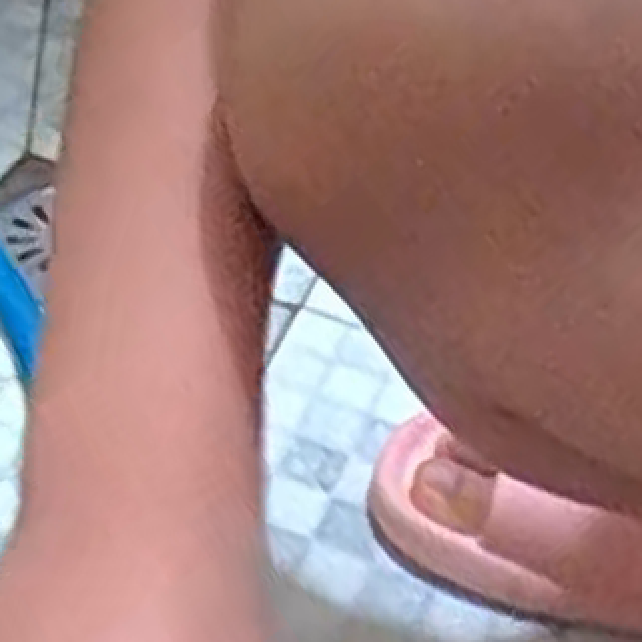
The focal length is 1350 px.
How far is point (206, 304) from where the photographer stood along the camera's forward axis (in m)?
0.299

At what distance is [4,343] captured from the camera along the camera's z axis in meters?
0.662

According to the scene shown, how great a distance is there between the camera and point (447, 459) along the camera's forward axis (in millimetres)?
603

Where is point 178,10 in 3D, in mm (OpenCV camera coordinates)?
(-39, -85, 365)

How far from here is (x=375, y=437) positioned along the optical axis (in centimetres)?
64.4

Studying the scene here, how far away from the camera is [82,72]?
371mm

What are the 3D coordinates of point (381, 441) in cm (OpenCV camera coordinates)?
(2.7, 5.5, 64.0)

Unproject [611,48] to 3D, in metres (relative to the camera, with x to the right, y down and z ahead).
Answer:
(0.049, -0.047, 0.235)

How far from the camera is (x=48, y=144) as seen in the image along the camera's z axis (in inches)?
30.86

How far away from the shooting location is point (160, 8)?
37.3 centimetres

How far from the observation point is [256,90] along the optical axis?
0.277 meters

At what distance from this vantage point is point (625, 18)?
23.4 centimetres
